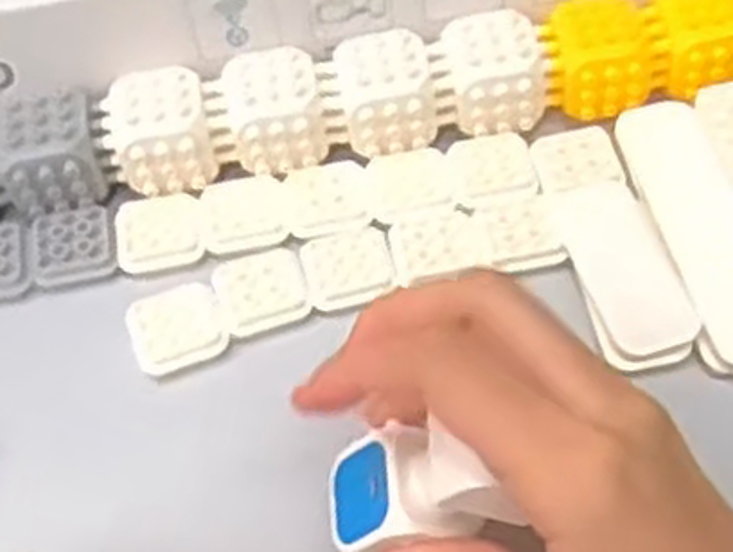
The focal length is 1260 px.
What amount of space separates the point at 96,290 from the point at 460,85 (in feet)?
0.443

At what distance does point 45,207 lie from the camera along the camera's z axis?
41.9 centimetres

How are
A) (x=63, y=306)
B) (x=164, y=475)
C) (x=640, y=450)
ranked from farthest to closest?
1. (x=63, y=306)
2. (x=164, y=475)
3. (x=640, y=450)

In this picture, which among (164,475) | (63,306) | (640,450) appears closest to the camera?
(640,450)

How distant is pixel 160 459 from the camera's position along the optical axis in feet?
1.231

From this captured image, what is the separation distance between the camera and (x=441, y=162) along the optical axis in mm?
426

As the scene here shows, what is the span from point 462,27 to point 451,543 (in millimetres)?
185

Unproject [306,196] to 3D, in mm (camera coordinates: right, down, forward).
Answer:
(-20, -26, 421)

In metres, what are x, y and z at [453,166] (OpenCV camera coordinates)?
(0.029, -0.037, 0.423)

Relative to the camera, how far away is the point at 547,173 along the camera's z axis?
41.7 centimetres

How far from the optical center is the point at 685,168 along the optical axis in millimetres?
405

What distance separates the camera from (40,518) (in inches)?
14.53

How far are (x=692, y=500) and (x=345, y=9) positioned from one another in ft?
0.718

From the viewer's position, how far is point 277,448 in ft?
1.221

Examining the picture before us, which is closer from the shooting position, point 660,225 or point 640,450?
point 640,450

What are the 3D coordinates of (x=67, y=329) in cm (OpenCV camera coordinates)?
(-9.4, 1.7, 40.4)

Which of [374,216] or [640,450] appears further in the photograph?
[374,216]

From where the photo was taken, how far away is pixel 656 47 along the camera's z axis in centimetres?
42.2

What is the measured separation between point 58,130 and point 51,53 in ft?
0.092

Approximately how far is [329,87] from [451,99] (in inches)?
1.61

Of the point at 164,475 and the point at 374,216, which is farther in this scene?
the point at 374,216

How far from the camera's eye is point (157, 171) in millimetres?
417

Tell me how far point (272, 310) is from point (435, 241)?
0.186 ft
